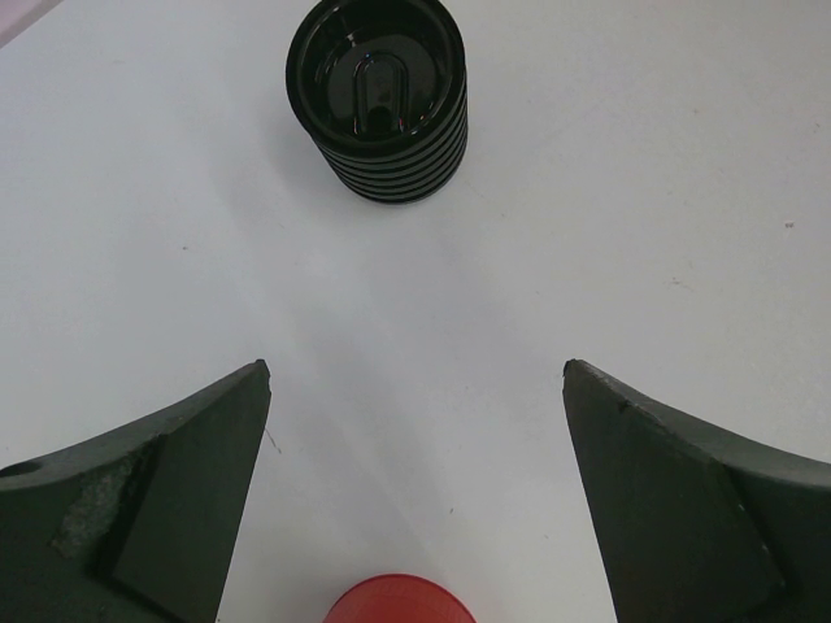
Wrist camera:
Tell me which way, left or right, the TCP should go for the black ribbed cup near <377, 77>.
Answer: left
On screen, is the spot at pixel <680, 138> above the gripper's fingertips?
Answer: yes
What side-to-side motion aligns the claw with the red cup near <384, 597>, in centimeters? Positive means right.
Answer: -1.8
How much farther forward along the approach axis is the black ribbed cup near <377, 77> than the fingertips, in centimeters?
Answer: 18.8
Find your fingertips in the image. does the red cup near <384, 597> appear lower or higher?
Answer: lower
